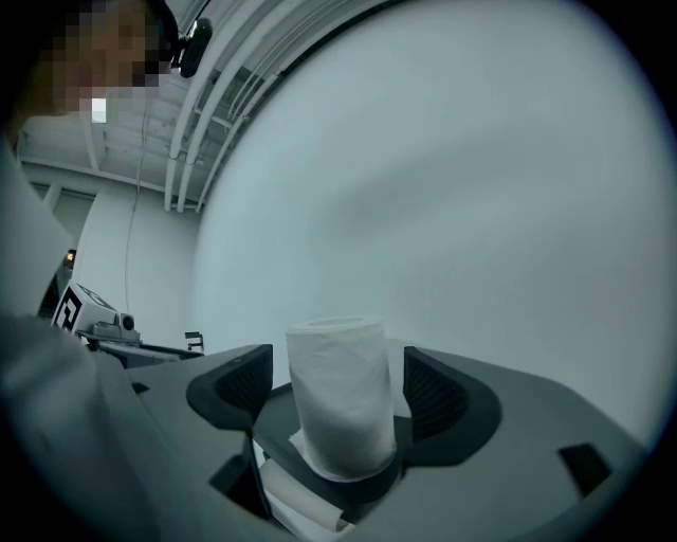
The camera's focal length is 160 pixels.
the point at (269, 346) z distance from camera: 86 mm
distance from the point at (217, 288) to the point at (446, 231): 715 mm
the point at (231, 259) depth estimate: 452 mm
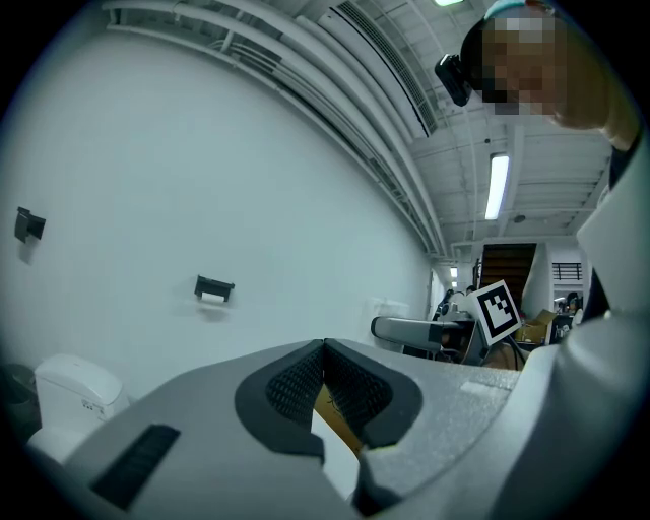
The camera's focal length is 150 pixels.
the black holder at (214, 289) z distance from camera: 669 mm
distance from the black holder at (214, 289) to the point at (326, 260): 791 mm
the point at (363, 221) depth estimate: 1576 mm
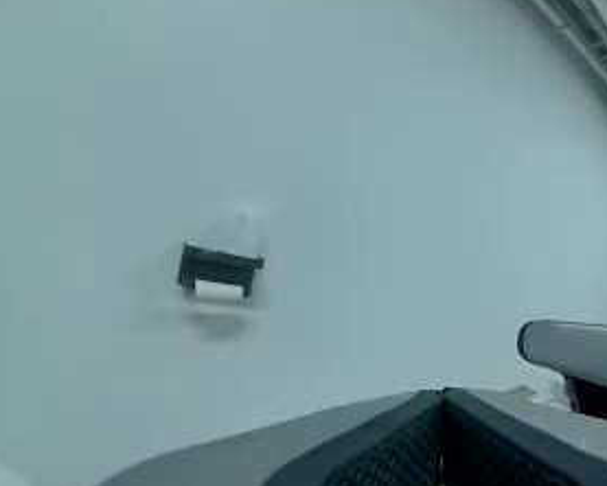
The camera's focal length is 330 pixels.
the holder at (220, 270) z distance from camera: 849 mm
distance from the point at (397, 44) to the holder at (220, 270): 871 mm
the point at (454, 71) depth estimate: 1045 mm
